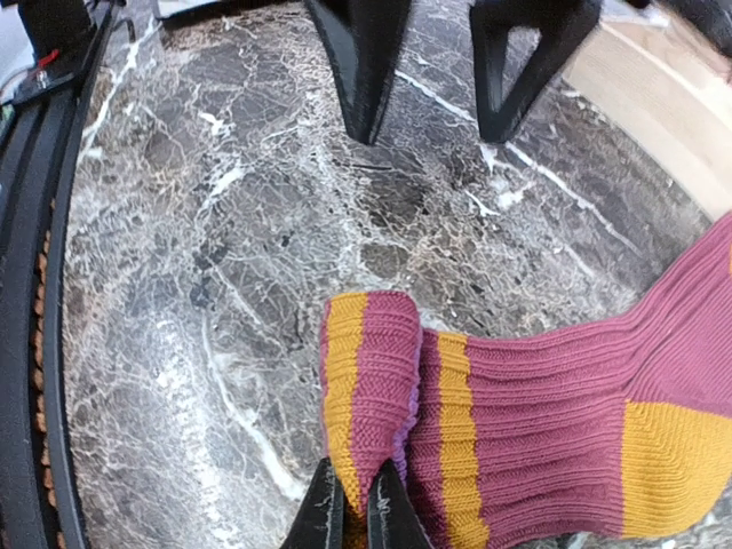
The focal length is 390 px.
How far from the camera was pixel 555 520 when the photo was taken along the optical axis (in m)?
0.089

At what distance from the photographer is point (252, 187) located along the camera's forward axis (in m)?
0.162

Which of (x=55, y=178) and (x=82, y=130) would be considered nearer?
(x=55, y=178)

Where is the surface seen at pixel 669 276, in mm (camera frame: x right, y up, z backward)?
(134, 0, -130)

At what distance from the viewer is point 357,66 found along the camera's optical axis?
117 millimetres

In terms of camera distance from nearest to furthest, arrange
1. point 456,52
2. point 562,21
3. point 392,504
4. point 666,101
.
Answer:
point 392,504
point 562,21
point 666,101
point 456,52

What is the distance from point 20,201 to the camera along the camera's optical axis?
0.521 feet

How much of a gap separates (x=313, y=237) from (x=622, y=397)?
0.126 metres

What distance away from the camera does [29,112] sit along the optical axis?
0.209m

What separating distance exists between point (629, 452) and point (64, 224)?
0.248 metres

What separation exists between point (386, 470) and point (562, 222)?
0.428 feet

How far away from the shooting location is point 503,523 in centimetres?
8.9

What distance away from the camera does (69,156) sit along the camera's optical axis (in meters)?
0.177

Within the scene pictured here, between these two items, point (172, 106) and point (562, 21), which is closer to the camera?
point (562, 21)

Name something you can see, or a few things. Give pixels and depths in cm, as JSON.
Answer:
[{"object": "striped sock", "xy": [538, 423], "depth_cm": 10.4}]

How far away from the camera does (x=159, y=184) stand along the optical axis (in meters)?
0.163

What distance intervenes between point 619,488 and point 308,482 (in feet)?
0.324

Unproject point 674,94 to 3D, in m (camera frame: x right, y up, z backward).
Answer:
(0.183, 0.103, -0.156)
